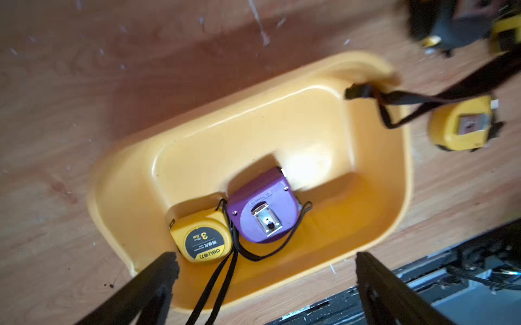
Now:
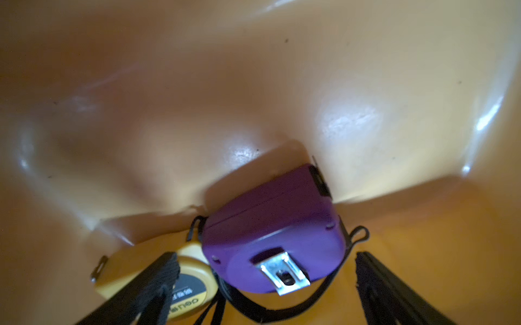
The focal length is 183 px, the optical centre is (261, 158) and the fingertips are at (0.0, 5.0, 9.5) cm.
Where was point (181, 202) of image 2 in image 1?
[215, 190]
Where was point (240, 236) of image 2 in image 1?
[246, 197]
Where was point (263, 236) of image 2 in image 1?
[256, 194]
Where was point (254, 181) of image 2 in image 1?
[252, 176]
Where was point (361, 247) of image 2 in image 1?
[310, 215]
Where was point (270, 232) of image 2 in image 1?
[259, 192]
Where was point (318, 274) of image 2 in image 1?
[286, 226]
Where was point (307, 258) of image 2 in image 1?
[280, 213]
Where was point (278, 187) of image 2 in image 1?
[263, 176]
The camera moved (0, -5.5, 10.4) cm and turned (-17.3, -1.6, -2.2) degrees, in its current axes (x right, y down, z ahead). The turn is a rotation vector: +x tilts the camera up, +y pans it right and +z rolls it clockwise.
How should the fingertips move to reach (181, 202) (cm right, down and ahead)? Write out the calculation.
In image 1: (215, 190)
Lens distortion: small
Without the rotation = (215, 190) rotated by (17.3, 1.6, 2.2) degrees = (221, 133)
Shift in y = 133 - 202 = -69 px
Pixels from centre = 133 - 158 = -25 px
Depth = (focal length * move down - pixels from centre * move ahead) / shift = (183 * (-5.5) - (-25) * 10.4) / (-69) = (-1006.5 - (-260)) / (-69) = -746.5 / (-69) = 10.8 cm
Right of the camera = (x - centre x) * depth / focal length = (181 - 261) * 10.8 / 183 = -4.7 cm
Down from the camera = (y - centre y) * depth / focal length = (202 - 158) * 10.8 / 183 = 2.6 cm
Offset = (right, down, depth) - fingertips = (-4.7, 2.6, 10.8) - (0.0, 5.0, 9.5) = (-4.7, -2.4, 1.3) cm
Between the fingers? no
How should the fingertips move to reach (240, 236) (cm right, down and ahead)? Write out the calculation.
In image 1: (246, 197)
Lens distortion: small
Without the rotation = (246, 197) rotated by (17.3, 1.6, 2.2) degrees = (251, 141)
Shift in y = 141 - 236 = -95 px
Pixels from centre = 141 - 158 = -17 px
Depth = (focal length * move down - pixels from centre * move ahead) / shift = (183 * (-5.5) - (-17) * 10.4) / (-95) = (-1006.5 - (-176.8)) / (-95) = -829.7 / (-95) = 8.7 cm
Right of the camera: about -1.0 cm
Down from the camera: about 3.5 cm
Offset = (right, down, depth) - fingertips = (-1.0, 3.5, 8.7) - (0.0, 5.0, 9.5) = (-1.0, -1.5, -0.8) cm
Between the fingers? maybe
